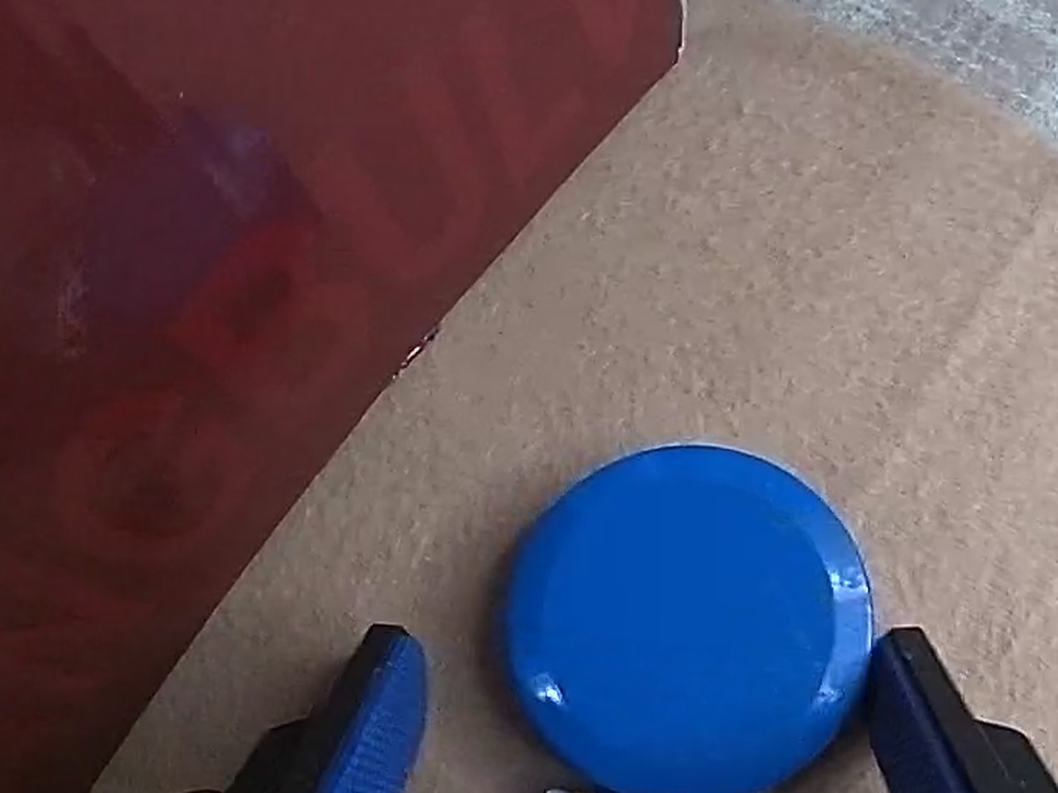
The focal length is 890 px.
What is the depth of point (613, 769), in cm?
11.1
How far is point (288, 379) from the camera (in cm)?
11.7
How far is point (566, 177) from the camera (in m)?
0.155
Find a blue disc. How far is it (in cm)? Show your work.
Pixel: (690, 605)
Opposite edges: (505, 626), (873, 626)
Span in pixels = 873 - 505 = 368 px
Real span ≈ 4.9 cm
Depth = focal length * real span / span in pixels = 890 * 4.9 / 368 = 11.9 cm
